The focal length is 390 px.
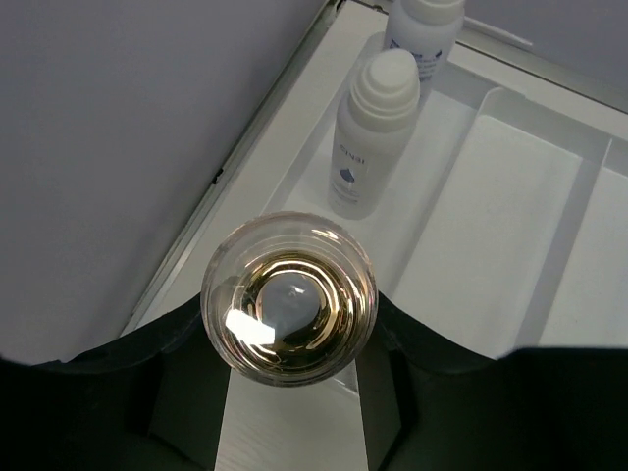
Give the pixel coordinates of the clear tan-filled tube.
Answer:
(288, 294)

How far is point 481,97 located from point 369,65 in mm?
193

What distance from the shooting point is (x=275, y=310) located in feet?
0.298

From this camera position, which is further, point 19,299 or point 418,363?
point 19,299

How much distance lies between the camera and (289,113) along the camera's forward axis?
0.339m

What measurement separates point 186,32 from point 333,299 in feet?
0.690

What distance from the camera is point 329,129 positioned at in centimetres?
33.2

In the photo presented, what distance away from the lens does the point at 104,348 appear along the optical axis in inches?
3.09

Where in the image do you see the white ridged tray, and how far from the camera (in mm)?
[510, 226], 305 mm

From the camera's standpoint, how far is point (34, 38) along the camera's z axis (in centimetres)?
15.0

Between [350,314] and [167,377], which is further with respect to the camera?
[350,314]

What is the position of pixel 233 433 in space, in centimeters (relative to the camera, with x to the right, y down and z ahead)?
(-5.5, 13.6, 27.0)

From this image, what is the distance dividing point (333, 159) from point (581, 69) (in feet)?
0.980

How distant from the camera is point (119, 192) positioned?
0.240m

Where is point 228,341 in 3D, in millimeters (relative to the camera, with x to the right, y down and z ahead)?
(-19, 24, 91)

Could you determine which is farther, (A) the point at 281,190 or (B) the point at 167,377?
(A) the point at 281,190

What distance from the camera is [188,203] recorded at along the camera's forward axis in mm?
325

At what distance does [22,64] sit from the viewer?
150mm

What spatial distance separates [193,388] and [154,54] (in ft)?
0.641
